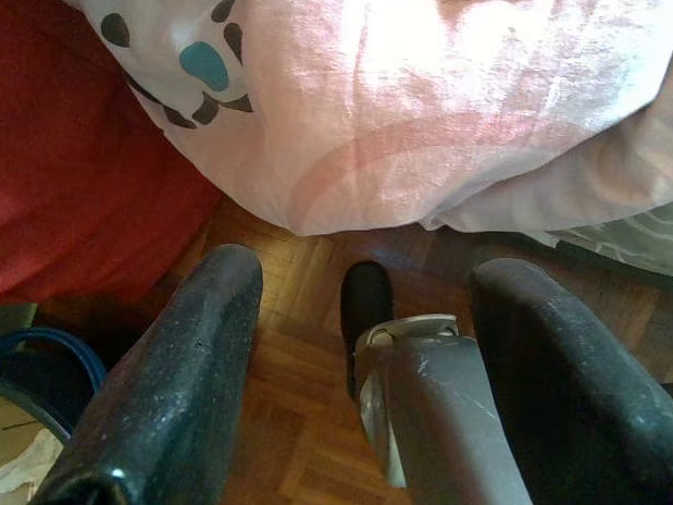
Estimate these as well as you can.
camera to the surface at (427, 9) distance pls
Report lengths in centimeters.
14 cm
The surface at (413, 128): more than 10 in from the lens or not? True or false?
false
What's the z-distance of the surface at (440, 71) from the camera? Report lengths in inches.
5 in
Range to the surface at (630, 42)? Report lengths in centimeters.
13 cm
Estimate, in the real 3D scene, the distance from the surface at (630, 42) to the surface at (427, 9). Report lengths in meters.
0.06 m
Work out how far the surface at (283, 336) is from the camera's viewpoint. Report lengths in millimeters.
642 mm
